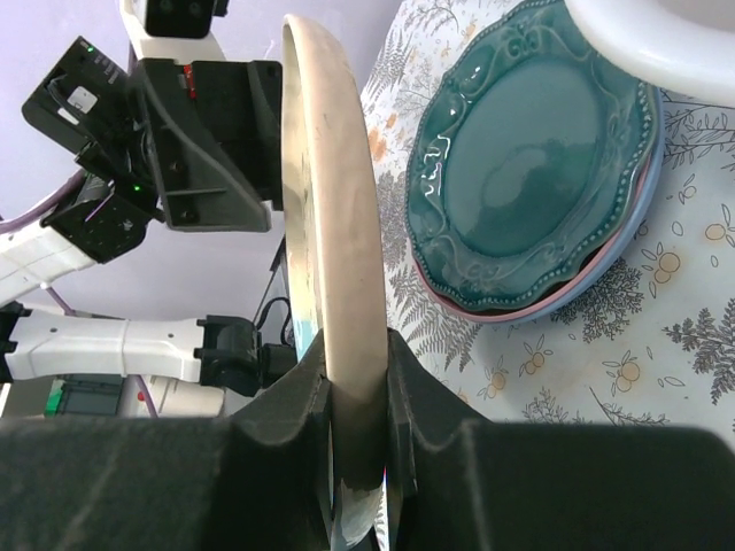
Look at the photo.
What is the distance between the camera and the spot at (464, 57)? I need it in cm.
Estimated at 34 centimeters.
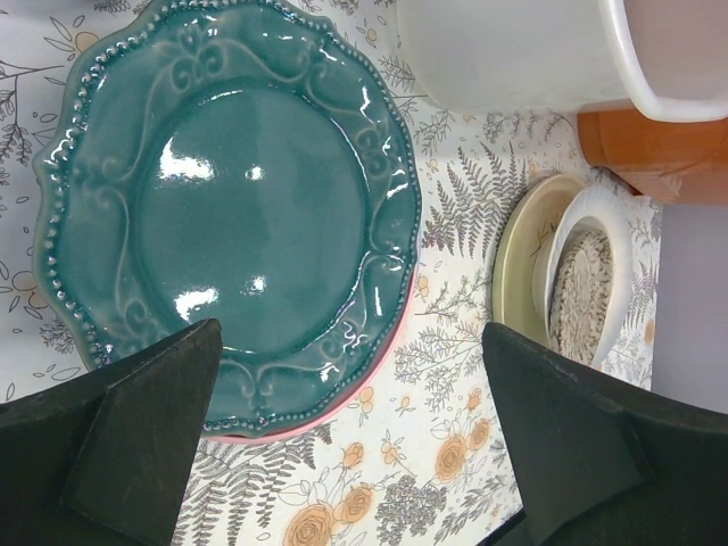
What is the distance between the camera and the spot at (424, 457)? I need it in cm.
Estimated at 37 centimeters.
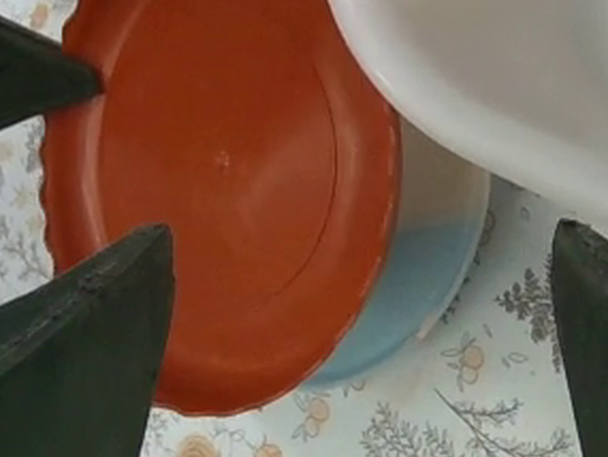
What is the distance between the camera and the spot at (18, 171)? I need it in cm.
Estimated at 63 centimeters.
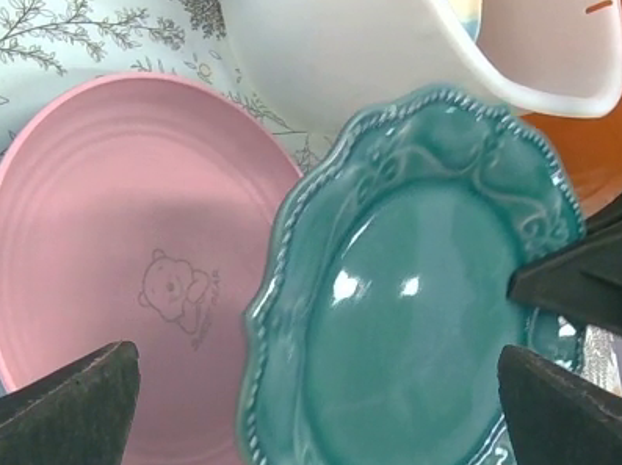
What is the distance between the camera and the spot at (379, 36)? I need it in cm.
Estimated at 29 centimeters.
